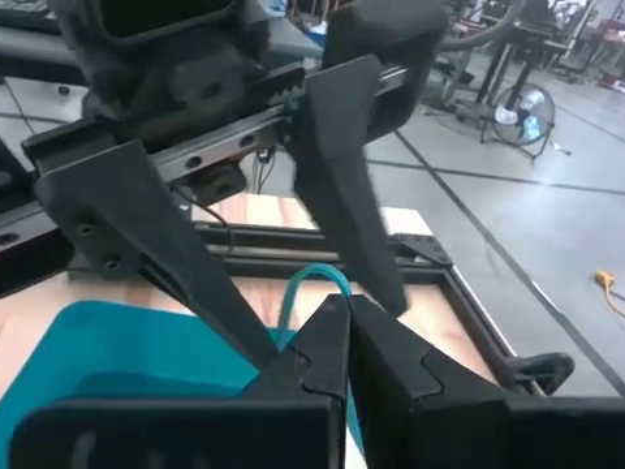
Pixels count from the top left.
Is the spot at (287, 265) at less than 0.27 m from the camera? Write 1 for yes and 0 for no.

0

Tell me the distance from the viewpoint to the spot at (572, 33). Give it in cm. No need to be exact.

about 456 cm

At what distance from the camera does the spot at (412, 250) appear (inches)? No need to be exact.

about 21 in

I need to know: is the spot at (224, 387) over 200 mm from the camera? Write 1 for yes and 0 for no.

1

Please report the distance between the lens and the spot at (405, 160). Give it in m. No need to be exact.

about 3.27 m

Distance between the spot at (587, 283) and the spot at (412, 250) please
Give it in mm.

about 2328 mm

